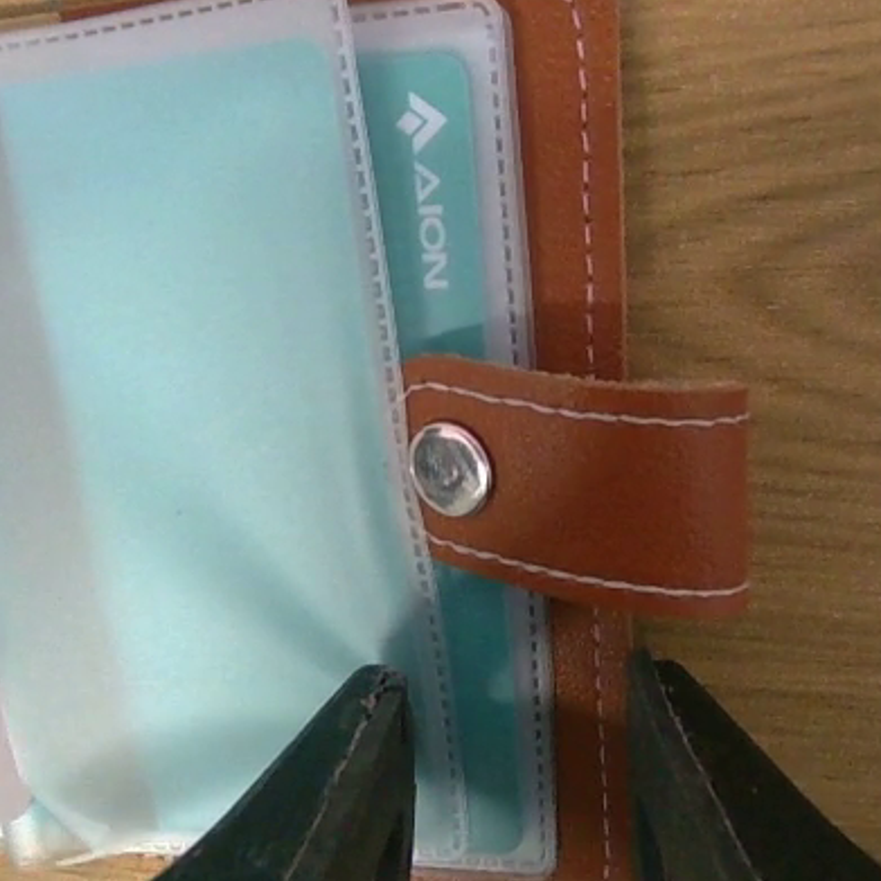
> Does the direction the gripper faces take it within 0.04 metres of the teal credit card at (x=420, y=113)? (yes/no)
No
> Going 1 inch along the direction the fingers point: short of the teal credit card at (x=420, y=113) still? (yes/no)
No
